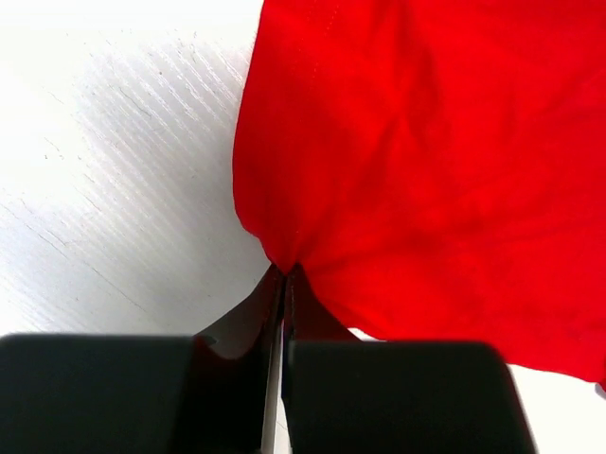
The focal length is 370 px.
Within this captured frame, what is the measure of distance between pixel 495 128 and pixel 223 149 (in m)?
0.096

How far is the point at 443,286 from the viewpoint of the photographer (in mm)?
153

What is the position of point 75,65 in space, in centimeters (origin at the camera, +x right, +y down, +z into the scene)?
(-7.4, -5.5, 12.0)

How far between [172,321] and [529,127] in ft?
0.514

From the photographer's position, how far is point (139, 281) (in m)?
0.148

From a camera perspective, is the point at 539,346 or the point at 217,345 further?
the point at 539,346

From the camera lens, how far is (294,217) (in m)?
0.138

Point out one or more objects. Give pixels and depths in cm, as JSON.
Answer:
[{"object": "red t-shirt", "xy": [427, 162], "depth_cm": 13.3}]

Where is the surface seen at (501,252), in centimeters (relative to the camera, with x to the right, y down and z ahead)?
(7.9, 0.8, 14.8)

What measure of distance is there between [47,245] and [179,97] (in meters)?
0.078

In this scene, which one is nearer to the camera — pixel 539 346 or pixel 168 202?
pixel 168 202

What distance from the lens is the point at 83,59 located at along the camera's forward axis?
0.119 m

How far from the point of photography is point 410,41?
118 millimetres

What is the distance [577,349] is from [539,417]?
0.141 feet

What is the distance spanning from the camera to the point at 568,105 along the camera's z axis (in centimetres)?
12.7

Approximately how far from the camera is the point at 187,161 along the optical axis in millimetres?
131

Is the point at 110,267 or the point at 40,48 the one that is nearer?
the point at 40,48

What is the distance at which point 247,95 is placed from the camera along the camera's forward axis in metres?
0.123
